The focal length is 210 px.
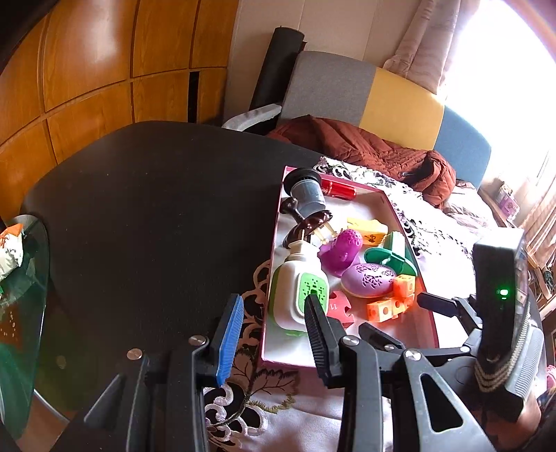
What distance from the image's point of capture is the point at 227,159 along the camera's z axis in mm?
391

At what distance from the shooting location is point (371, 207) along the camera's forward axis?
34.4cm

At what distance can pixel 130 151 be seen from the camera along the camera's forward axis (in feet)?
1.272

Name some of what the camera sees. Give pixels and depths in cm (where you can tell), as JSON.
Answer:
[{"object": "brown jacket", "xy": [365, 146], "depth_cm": 67.3}, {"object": "dark round table", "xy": [156, 209], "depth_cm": 27.2}, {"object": "glass side table", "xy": [21, 296]}]

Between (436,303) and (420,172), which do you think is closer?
(436,303)

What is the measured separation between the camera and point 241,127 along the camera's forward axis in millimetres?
629

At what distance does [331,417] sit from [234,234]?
0.226m

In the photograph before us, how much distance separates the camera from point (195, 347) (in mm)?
71

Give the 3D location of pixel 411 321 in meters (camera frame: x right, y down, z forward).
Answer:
(0.163, 0.092, 0.202)

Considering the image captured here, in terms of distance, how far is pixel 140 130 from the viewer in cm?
47.9

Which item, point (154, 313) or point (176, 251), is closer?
point (154, 313)

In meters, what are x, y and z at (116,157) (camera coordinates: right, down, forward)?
(-0.359, -0.197, 0.365)

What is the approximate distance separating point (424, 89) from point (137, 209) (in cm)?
114.9

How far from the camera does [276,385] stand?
14.9cm

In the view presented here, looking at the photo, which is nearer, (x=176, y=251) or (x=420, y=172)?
(x=176, y=251)

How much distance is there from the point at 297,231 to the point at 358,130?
775mm

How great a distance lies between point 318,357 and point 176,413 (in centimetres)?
5.9

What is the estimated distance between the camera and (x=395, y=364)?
0.211 feet
